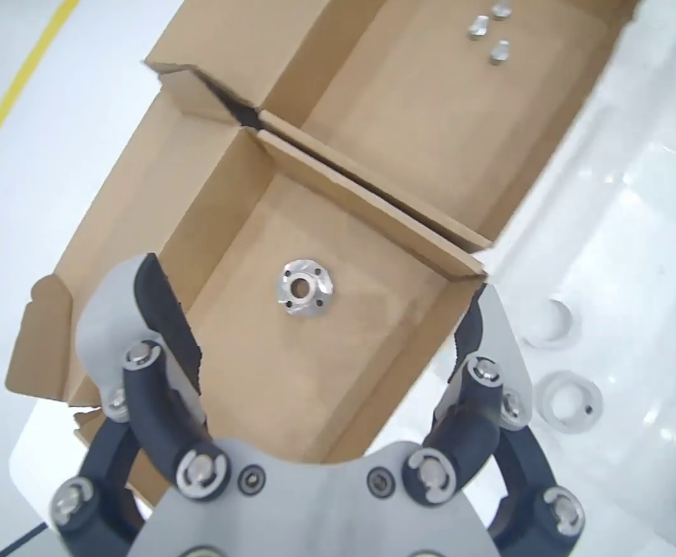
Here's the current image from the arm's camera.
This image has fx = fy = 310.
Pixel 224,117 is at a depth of 10.0 in.
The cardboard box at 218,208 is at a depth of 10.8 in.
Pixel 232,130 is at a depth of 9.9 in.
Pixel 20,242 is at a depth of 44.8 in.
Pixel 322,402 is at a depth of 11.6 in.
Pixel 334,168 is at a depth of 9.6 in.
